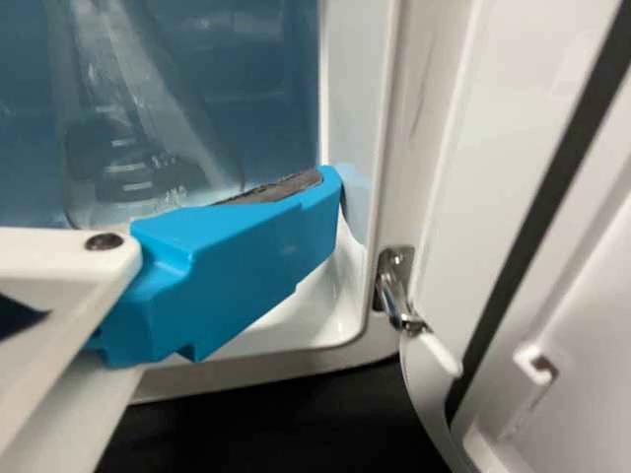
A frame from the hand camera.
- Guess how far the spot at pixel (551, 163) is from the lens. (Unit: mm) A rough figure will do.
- That's 77 millimeters.
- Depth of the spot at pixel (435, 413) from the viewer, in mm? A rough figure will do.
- Roughly 150 millimeters from the viewpoint.
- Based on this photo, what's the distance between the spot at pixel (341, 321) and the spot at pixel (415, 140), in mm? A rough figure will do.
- They're about 89 millimeters apart.
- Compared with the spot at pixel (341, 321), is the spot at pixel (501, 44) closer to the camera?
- yep
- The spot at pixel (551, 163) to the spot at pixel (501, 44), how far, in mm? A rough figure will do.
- Best guess: 24 millimeters.
